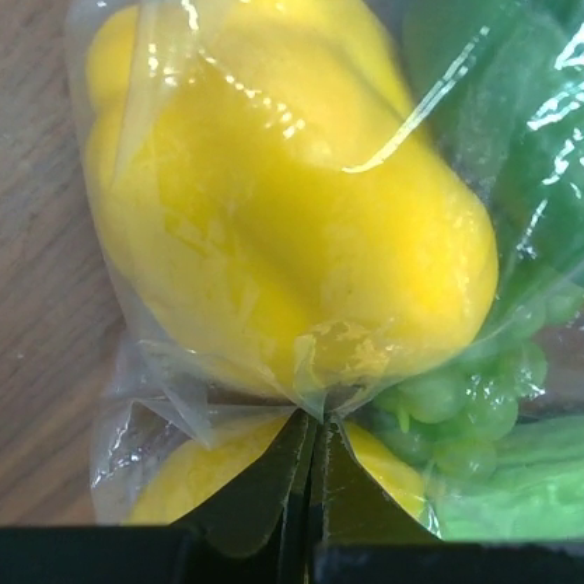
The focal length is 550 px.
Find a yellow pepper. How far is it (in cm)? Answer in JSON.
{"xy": [293, 230], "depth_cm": 11.4}
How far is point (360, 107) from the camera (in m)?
0.11
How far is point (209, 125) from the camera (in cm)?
10.9
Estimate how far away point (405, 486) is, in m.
0.14
